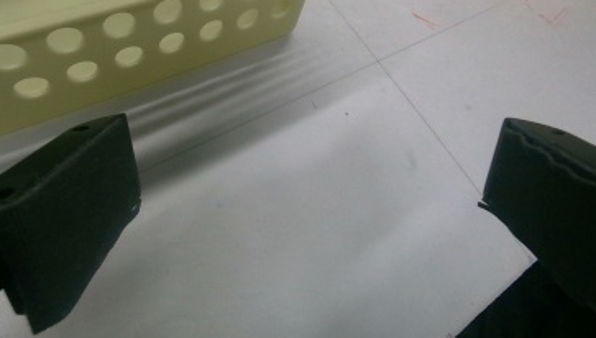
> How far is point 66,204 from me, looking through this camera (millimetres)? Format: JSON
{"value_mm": 61}
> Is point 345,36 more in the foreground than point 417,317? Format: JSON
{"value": false}
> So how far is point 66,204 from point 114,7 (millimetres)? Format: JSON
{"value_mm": 65}
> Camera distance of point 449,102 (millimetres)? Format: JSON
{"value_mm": 168}
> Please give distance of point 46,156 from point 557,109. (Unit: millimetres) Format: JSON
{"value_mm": 215}
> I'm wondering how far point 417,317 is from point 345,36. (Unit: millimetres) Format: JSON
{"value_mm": 125}
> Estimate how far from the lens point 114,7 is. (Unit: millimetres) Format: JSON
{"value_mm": 98}
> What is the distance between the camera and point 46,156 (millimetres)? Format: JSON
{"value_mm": 63}
